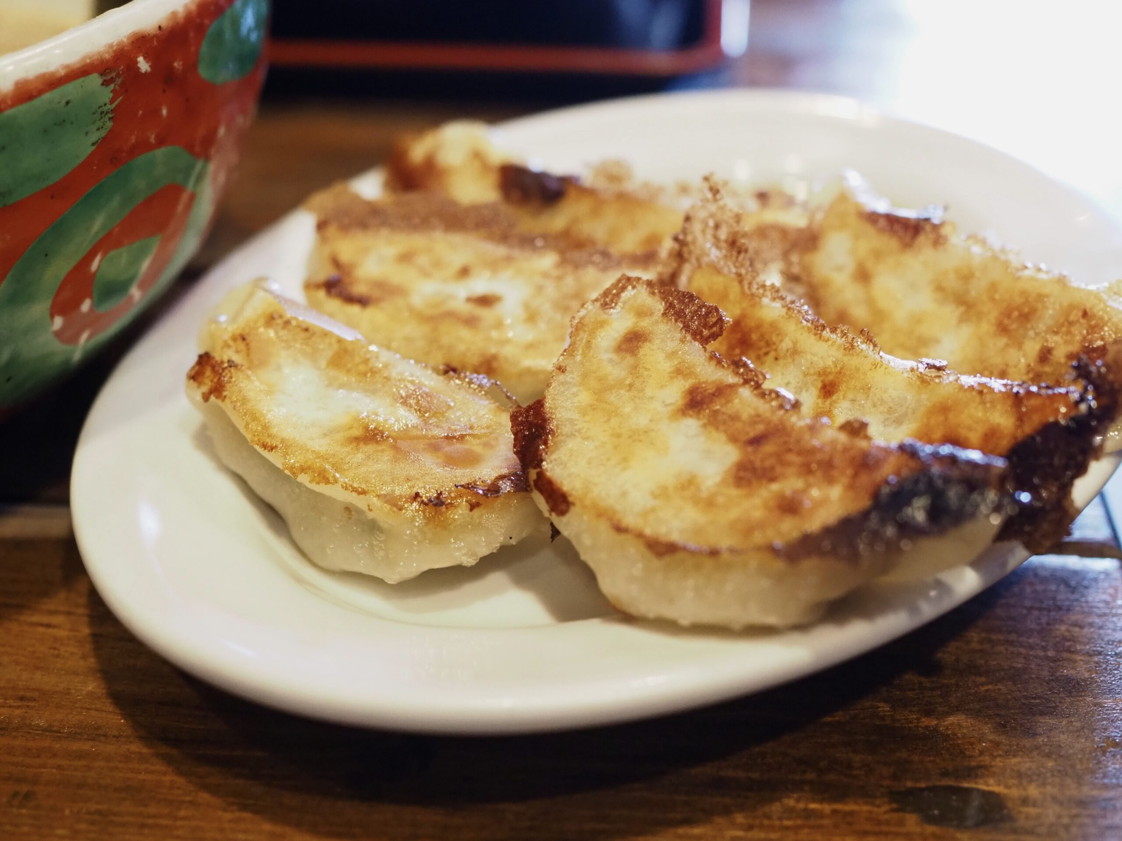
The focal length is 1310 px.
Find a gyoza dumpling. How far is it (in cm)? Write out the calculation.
Location: (359, 442)
Opposite edges: (201, 341), (517, 539)
Apparent size = √((517 − 201)² + (539 − 341)²) = 373 px
Physical size ≈ 7.0 cm
Depth = focal length × physical size / apparent size = 1310 × 7.0 / 373 = 24.6 cm
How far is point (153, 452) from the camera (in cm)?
25.5
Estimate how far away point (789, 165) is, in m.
0.355
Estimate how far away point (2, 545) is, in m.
0.262
